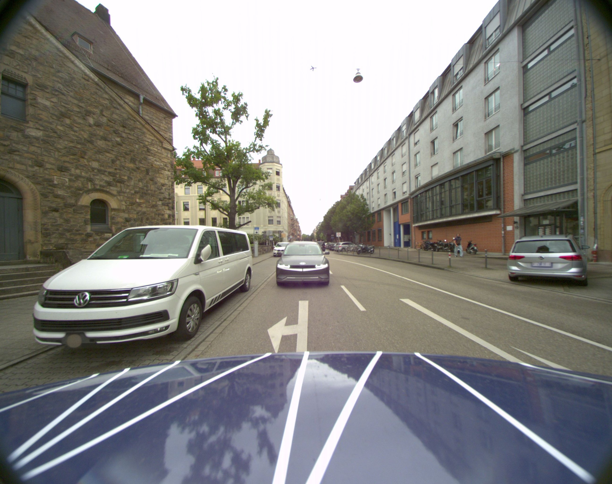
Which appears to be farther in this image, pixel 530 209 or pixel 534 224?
pixel 534 224

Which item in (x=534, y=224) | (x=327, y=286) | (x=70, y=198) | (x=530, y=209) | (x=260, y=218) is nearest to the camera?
(x=327, y=286)

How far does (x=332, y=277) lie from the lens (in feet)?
33.3

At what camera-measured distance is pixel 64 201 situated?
820 cm

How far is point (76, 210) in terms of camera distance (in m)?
8.47

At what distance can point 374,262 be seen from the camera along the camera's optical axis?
1707cm

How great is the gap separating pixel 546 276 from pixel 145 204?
16351 millimetres

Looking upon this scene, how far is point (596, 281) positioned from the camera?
7.59m

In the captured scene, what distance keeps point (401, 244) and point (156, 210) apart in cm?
3110

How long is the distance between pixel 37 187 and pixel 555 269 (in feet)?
57.3

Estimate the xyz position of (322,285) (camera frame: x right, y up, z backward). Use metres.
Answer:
(0.52, -1.40, -7.32)

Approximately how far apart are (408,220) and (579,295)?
25112 mm

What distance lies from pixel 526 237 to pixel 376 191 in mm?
30408

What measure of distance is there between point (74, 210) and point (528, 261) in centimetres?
1662

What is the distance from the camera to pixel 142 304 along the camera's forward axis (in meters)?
2.77

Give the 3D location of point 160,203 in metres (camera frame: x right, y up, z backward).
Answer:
(-7.76, 2.18, -11.37)

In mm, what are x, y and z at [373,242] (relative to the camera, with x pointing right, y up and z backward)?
(14170, 413, -45866)

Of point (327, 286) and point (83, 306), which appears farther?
point (327, 286)

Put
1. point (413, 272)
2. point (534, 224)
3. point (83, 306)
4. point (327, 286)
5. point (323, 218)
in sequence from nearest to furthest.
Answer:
point (83, 306), point (327, 286), point (413, 272), point (534, 224), point (323, 218)

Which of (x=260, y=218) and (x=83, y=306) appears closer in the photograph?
(x=83, y=306)

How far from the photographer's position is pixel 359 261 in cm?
1825

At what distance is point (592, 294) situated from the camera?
6.32m

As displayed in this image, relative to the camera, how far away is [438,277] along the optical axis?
9.99 meters
